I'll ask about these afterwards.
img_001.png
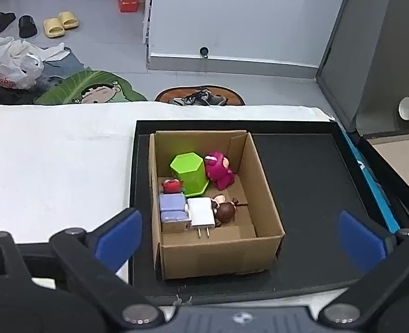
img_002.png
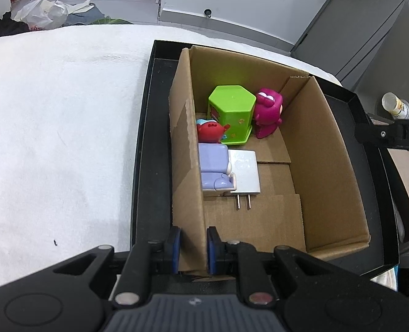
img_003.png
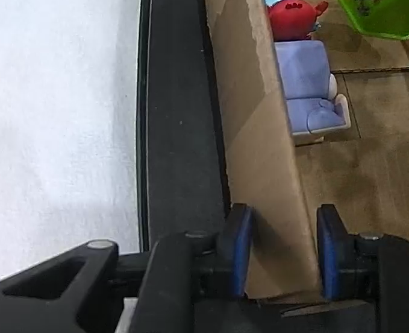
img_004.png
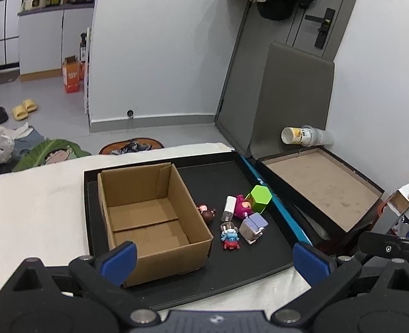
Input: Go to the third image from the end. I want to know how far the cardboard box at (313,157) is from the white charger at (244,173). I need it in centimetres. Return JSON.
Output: {"answer_cm": 8.5}
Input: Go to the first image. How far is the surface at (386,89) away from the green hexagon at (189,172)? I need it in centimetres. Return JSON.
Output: {"answer_cm": 62.0}
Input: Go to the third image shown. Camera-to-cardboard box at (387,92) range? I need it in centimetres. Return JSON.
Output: {"answer_cm": 25.4}
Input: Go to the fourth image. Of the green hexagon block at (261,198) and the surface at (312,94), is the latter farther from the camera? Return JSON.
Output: {"answer": true}
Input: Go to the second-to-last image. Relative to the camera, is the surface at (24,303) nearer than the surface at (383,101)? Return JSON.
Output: {"answer": true}
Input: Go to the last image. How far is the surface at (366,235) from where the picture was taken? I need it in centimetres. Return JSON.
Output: {"answer_cm": 17.1}
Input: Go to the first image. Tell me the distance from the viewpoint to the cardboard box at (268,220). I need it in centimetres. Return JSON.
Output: {"answer_cm": 46.6}
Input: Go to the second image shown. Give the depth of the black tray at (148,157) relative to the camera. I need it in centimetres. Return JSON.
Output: {"answer_cm": 24.6}
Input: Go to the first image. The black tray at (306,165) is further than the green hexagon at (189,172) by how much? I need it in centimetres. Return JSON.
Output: {"answer_cm": 12.4}
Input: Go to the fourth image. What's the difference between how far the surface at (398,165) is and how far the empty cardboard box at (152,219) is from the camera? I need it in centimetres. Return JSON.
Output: {"answer_cm": 22.1}
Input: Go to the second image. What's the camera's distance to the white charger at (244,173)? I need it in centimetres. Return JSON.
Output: {"answer_cm": 23.4}
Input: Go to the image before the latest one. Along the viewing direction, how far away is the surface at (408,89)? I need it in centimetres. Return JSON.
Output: {"answer_cm": 25.6}
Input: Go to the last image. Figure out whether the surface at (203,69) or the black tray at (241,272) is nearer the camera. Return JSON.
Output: {"answer": "black tray at (241,272)"}
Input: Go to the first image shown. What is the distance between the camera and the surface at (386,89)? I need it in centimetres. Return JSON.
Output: {"answer_cm": 81.5}
